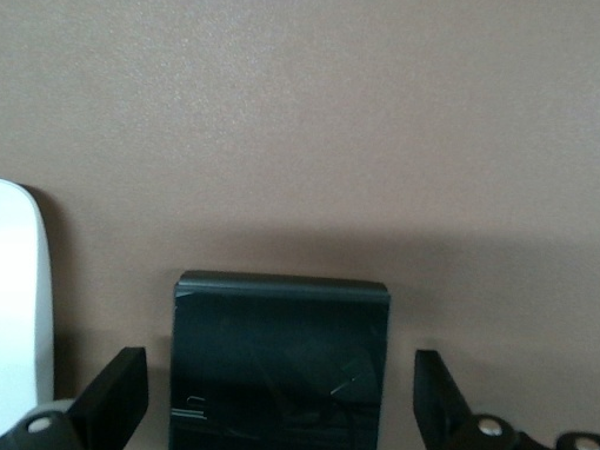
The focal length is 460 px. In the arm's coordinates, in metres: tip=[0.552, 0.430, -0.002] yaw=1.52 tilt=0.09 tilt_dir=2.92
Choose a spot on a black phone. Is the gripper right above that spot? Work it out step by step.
Black phone: pixel (279, 371)
Going straight down, the gripper lands at: (284, 360)
Gap right in the image: about -0.001 m
Gap up in the image: about 0.002 m
Image right, in the arm's axes = (cos(yaw), sin(yaw)) = (cos(1.52), sin(1.52)) = (0.051, 0.999)
Image up, in the arm's axes = (-sin(yaw), cos(yaw)) = (-0.999, 0.051)
Move = gap right * image right + gap up * image up = -0.001 * (0.051, 0.999) + 0.002 * (-0.999, 0.051) = (-0.002, -0.001) m
New position = tip + move = (0.552, 0.430) + (-0.002, -0.001) = (0.550, 0.429) m
Length of the move = sqrt((-0.002)^2 + (-0.001)^2) = 0.002 m
Lined up (within 0.02 m)? 0.002 < 0.02, so yes
